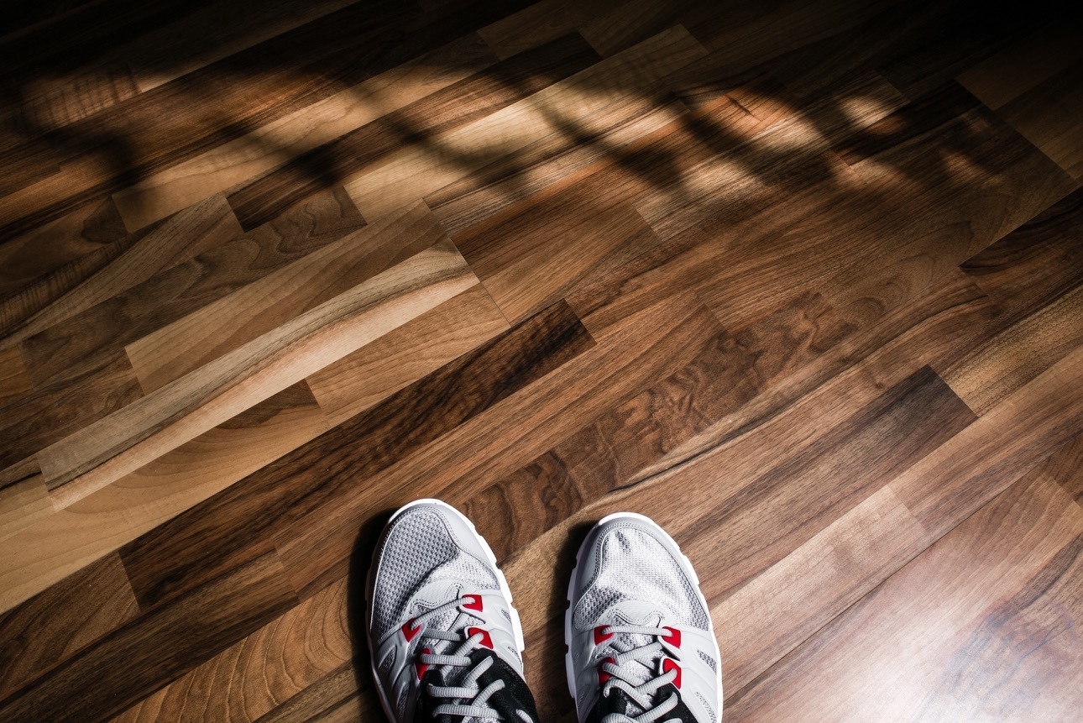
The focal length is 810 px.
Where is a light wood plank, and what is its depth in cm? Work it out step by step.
Pixel: (250, 372)
Opposite edges: (49, 483), (462, 261)
Apparent size = √((462 − 49)² + (483 − 261)²) = 469 px
Real size ≈ 38.8 cm
Depth = focal length × real size ÷ apparent size = 810 × 38.8 ÷ 469 = 67.0 cm
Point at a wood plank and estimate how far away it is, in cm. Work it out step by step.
Pixel: (346, 461)
Opposite edges: (134, 584), (579, 324)
Apparent size = √((579 − 134)² + (584 − 324)²) = 515 px
Real size ≈ 41.2 cm
Depth = focal length × real size ÷ apparent size = 810 × 41.2 ÷ 515 = 64.8 cm
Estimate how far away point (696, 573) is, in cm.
62.6
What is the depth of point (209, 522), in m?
0.634
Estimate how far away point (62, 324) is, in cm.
69.0
